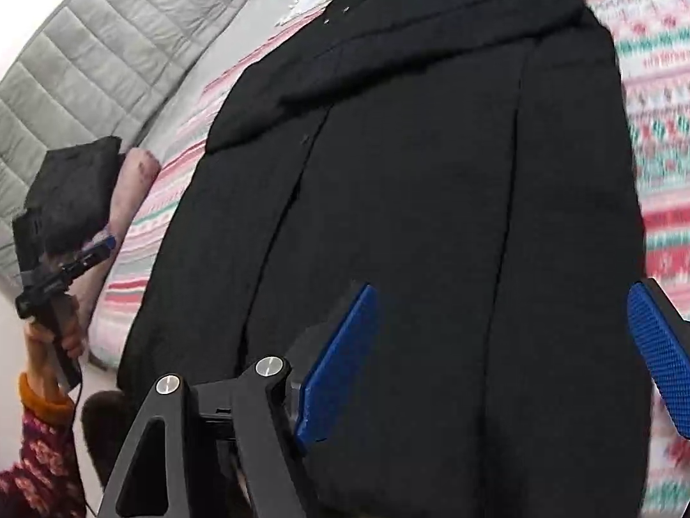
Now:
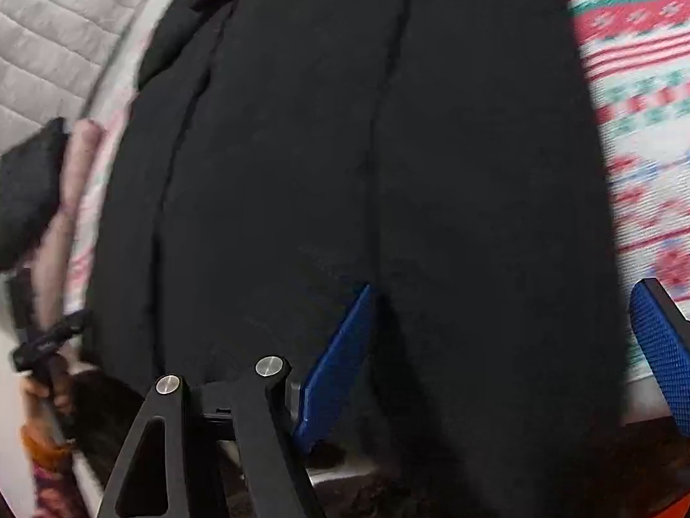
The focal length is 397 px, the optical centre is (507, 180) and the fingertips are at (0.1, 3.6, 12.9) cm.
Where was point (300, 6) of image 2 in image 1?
[402, 164]
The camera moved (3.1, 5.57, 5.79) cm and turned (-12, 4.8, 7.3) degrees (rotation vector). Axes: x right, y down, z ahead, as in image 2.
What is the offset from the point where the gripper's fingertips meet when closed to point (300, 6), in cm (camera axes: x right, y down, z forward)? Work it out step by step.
In image 1: (402, 164)
Lens distortion: too large to triangulate
Depth by eye ≈ 22.4 cm
Right of the camera ≈ -14.0 cm
Down from the camera ≈ -11.8 cm
From the fingertips = (right, down, depth) − fingertips = (-14.0, -11.8, 22.4) − (0.1, 3.6, 12.9) = (-14.1, -15.4, 9.5) cm
Between the fingers? no
